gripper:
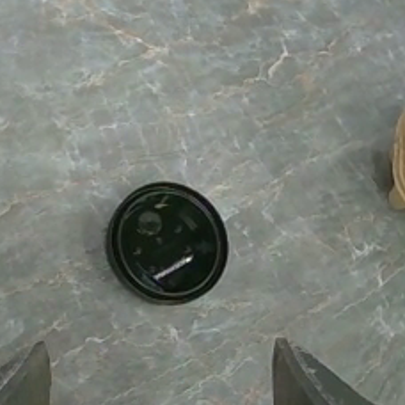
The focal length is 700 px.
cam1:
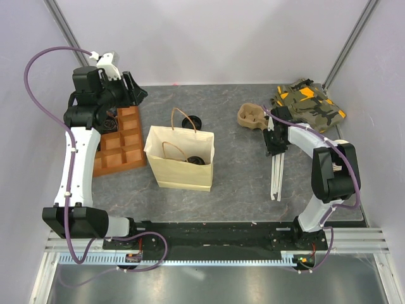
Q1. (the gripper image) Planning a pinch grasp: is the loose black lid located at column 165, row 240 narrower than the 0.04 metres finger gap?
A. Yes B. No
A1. B

